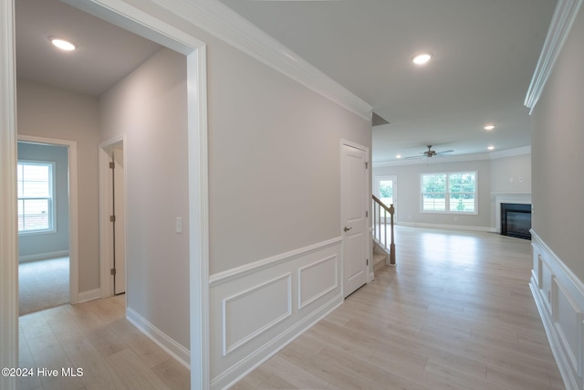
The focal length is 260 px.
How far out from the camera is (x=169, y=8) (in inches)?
61.3

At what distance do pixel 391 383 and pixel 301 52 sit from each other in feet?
9.11

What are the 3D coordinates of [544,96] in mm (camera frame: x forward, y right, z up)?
(2557, 2514, 982)

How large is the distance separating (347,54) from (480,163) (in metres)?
8.76

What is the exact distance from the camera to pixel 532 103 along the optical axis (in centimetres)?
331

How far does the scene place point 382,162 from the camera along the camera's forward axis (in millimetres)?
10844

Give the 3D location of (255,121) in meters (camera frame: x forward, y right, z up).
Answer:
(2.10, -0.30, 0.60)

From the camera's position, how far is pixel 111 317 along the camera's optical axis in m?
2.90

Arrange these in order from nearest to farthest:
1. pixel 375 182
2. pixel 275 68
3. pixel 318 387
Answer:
pixel 318 387 < pixel 275 68 < pixel 375 182

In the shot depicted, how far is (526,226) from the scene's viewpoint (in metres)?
7.29

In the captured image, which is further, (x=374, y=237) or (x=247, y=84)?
(x=374, y=237)

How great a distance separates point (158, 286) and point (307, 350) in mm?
1496

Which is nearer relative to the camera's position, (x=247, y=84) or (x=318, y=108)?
(x=247, y=84)

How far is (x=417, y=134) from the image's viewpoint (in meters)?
5.64

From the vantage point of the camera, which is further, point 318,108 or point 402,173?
point 402,173

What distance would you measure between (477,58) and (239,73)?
7.39ft

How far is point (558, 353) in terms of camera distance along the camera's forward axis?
206 centimetres

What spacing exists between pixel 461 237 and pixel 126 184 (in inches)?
337

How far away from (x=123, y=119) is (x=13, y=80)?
82.0 inches

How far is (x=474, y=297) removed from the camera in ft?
11.1

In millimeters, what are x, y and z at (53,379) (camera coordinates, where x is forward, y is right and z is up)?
(1972, -1834, -1417)

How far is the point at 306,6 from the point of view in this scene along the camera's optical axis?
68.8 inches

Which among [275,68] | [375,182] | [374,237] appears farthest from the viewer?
[375,182]
